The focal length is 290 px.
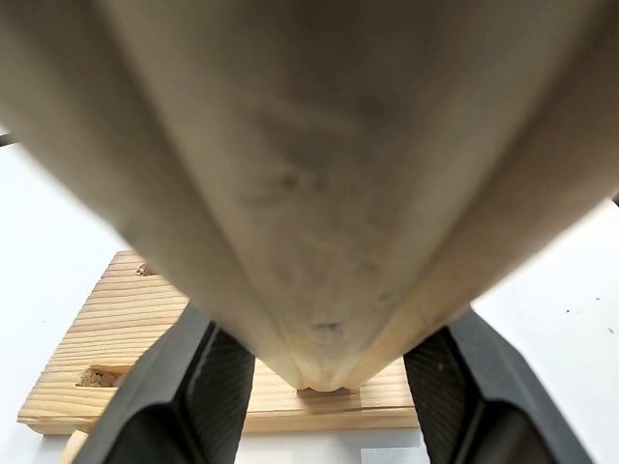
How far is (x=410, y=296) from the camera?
0.174 ft

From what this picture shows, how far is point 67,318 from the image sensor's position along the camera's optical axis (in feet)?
0.71

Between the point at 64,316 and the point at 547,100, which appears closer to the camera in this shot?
the point at 547,100

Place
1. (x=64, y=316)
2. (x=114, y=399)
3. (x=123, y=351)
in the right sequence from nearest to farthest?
(x=114, y=399) < (x=123, y=351) < (x=64, y=316)

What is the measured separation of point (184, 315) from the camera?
2.68 inches

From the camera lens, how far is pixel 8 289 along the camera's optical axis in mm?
244

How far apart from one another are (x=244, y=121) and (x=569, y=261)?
25.7 cm

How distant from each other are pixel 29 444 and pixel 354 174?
24.1 cm

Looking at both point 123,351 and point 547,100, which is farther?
point 123,351

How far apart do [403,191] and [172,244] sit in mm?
34

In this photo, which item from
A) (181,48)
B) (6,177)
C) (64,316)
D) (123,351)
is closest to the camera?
(181,48)

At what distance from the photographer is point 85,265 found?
0.25 meters

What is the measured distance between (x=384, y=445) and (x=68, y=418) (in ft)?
0.53

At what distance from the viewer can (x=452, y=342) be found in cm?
6.1

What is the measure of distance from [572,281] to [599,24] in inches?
8.89

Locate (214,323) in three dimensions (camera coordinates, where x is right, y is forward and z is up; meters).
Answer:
(-0.023, 0.064, -0.016)

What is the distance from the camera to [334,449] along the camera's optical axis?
0.466ft

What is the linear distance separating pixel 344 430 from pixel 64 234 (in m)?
0.31

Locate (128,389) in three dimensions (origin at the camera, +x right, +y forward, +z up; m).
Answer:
(-0.035, 0.054, -0.025)

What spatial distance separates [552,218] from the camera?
0.04m

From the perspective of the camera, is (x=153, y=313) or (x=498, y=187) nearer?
(x=498, y=187)

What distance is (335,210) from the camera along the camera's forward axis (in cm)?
3.9

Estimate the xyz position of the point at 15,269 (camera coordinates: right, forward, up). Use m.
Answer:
(-0.271, 0.259, -0.016)
